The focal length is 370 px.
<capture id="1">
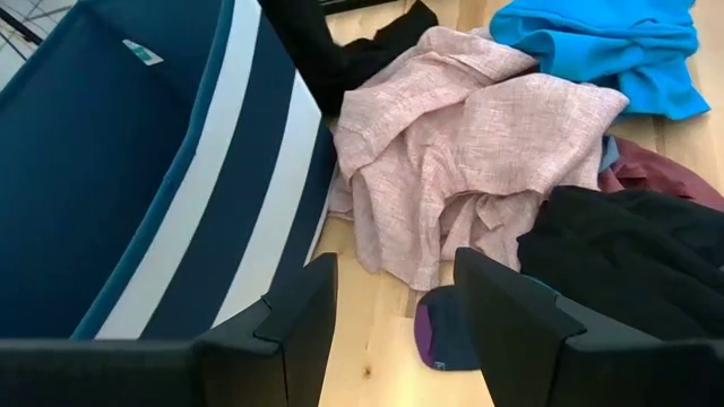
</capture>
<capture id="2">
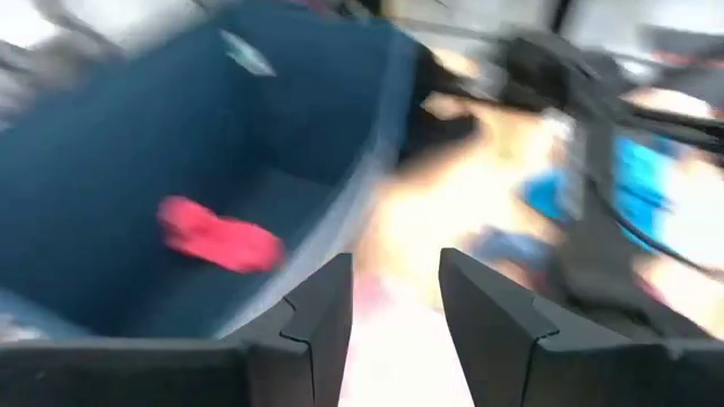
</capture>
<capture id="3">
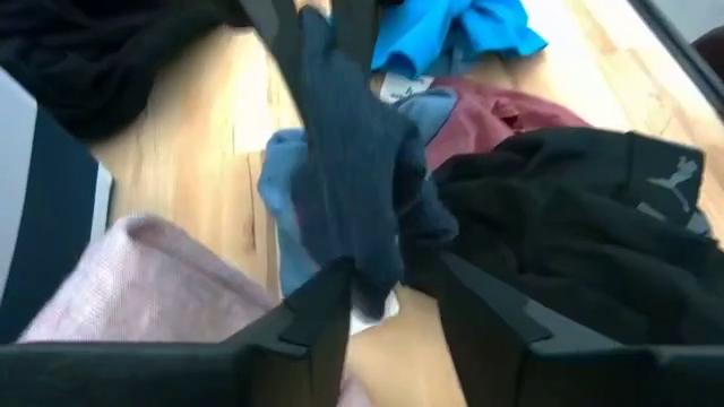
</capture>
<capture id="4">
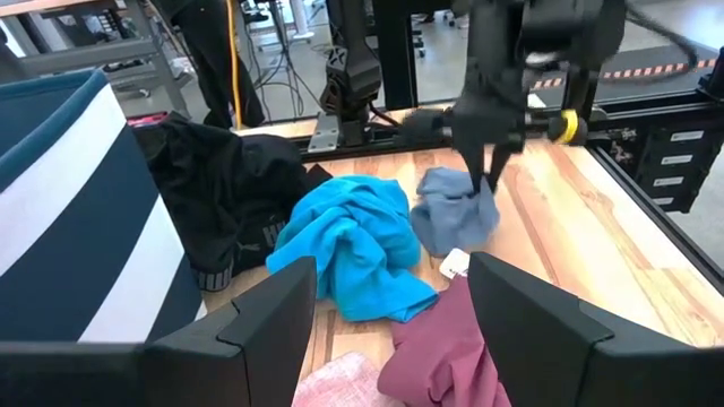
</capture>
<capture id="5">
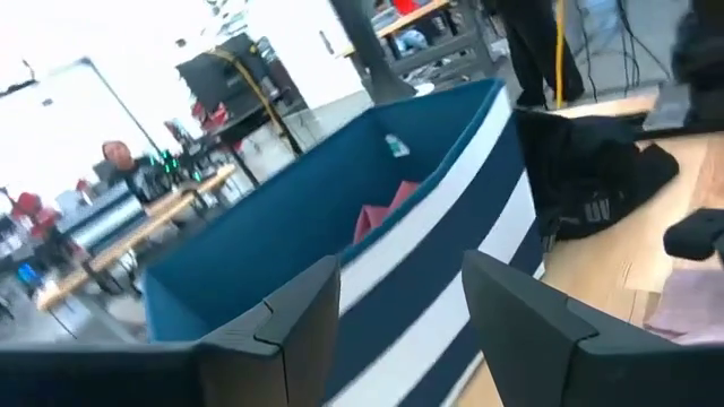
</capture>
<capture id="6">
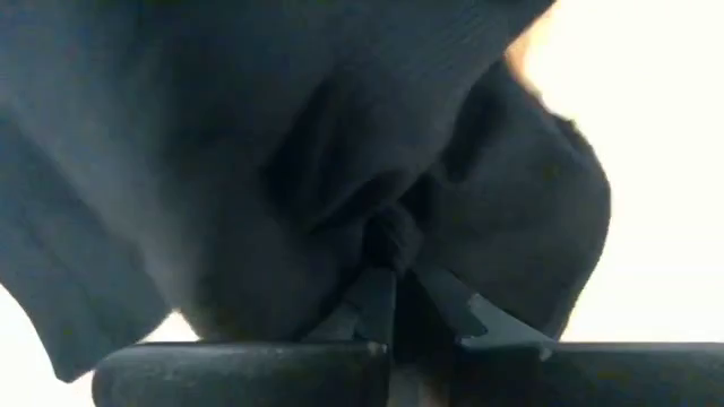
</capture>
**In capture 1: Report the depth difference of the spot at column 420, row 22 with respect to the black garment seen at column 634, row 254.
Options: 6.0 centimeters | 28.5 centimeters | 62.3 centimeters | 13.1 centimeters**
28.5 centimeters

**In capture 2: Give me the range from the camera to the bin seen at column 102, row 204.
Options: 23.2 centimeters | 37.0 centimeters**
37.0 centimeters

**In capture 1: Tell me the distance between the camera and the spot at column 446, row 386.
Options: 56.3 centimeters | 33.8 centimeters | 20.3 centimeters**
33.8 centimeters

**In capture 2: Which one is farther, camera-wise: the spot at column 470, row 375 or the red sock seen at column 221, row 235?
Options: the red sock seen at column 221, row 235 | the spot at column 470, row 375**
the red sock seen at column 221, row 235

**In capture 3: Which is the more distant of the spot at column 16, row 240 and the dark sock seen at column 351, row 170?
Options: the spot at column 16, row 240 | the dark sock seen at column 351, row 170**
the spot at column 16, row 240

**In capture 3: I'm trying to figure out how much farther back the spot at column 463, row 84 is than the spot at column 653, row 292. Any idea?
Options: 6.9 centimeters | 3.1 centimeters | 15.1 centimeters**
15.1 centimeters

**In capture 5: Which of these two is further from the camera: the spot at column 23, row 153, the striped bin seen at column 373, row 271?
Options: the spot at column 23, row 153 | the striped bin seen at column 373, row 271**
the spot at column 23, row 153

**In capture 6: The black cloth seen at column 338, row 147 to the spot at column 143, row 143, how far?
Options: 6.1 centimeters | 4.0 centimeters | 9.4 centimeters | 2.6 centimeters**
6.1 centimeters

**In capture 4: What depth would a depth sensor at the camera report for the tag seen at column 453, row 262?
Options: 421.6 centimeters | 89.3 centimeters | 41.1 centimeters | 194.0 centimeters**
41.1 centimeters

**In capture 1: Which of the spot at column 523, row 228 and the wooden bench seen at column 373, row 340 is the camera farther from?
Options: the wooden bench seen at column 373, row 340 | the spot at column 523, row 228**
the wooden bench seen at column 373, row 340

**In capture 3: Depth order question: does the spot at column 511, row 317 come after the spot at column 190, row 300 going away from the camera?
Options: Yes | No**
No

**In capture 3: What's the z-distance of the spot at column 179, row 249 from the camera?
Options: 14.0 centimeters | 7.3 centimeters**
14.0 centimeters

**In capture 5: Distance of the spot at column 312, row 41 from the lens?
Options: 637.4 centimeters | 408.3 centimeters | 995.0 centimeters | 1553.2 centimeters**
408.3 centimeters

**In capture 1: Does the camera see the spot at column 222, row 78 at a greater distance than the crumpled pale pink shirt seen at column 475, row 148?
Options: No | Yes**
No

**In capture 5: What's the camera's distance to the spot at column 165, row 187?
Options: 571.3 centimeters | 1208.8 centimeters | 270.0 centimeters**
270.0 centimeters

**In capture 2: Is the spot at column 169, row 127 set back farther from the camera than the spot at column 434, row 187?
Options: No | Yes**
No

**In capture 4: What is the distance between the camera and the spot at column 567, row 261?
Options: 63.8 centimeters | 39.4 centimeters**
39.4 centimeters

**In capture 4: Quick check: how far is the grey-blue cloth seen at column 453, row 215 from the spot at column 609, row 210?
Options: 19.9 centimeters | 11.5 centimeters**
19.9 centimeters

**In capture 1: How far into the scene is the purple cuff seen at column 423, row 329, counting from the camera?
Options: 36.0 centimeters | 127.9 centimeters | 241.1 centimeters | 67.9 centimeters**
36.0 centimeters

